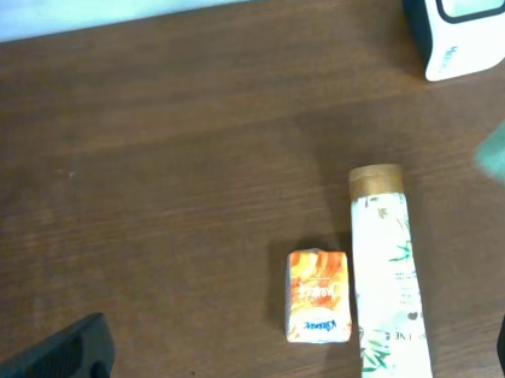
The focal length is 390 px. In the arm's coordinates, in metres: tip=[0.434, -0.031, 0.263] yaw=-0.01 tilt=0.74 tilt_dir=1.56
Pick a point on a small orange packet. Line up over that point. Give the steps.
Small orange packet: at (319, 324)
Where the gripper would land: (307, 317)
Error right in the image ~ 0.011 m
Error up in the image ~ -0.006 m
Image right, in the arm's axes = (cos(yaw), sin(yaw)) = (cos(-0.01), sin(-0.01)) = (1.000, -0.010)
Image up, in the arm's axes = (-sin(yaw), cos(yaw)) = (0.010, 1.000)
Move = error right * image right + error up * image up = 0.011 * (1.000, -0.010) + (-0.006) * (0.010, 1.000) = (0.011, -0.006) m
Target = tip + move = (0.434, -0.031) + (0.011, -0.006) = (0.445, -0.037) m
Length of the move = sqrt(0.011**2 + (-0.006)**2) = 0.013 m
Already lined up (within 0.02 m)? 0.013 < 0.02, so yes
